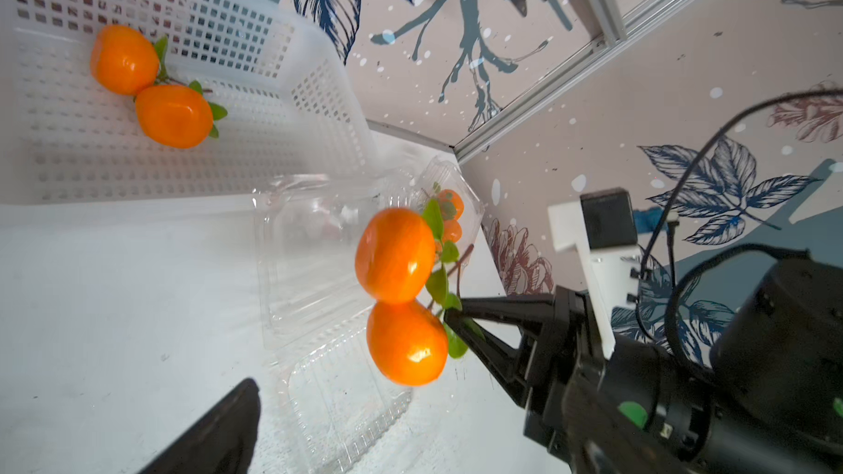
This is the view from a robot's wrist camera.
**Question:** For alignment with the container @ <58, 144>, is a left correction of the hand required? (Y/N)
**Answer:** Y

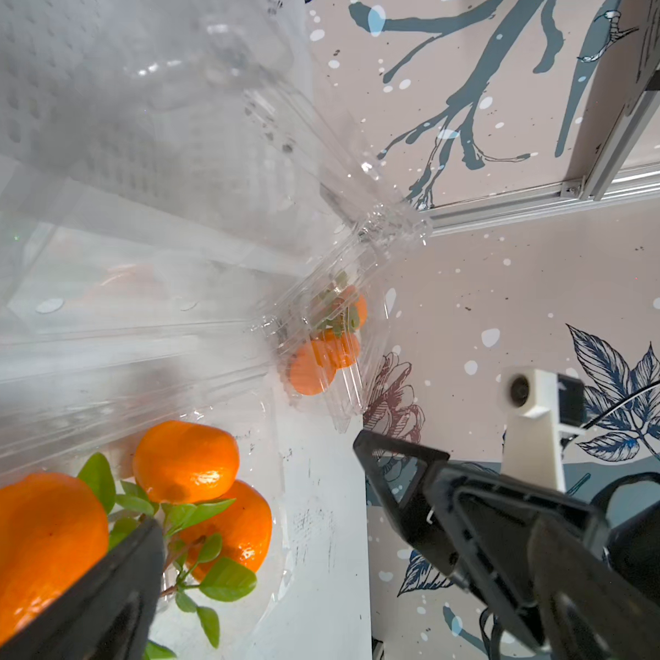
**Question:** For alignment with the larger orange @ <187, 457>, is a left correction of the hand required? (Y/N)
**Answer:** Y

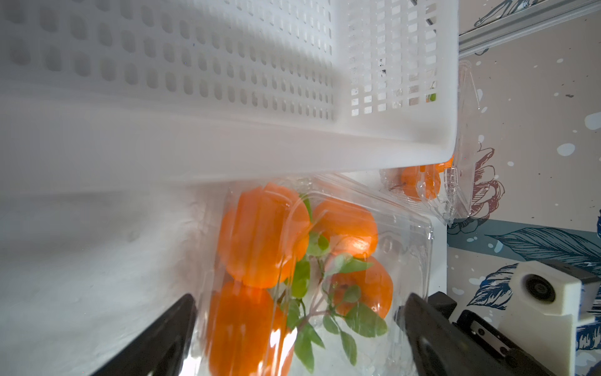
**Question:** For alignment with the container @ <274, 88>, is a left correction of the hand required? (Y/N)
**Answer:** Y

